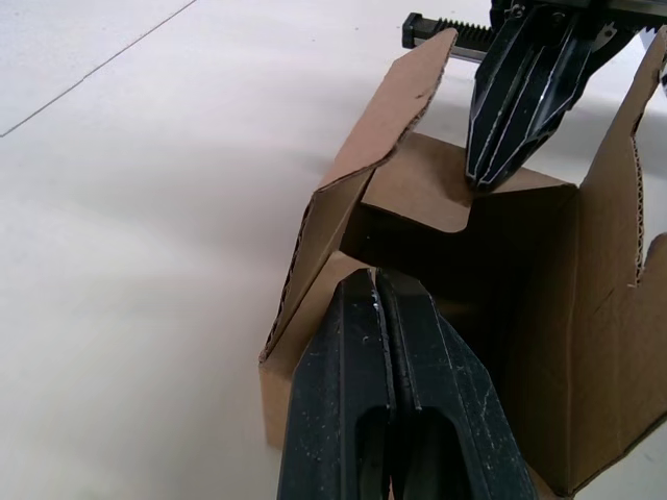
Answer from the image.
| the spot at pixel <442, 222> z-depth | 12.7 centimeters |
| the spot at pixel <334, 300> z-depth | 7.7 centimeters |
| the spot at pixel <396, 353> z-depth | 6.3 centimeters |
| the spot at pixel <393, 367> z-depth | 6.2 centimeters |
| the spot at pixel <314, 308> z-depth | 9.7 centimeters |
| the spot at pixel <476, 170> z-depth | 12.7 centimeters |
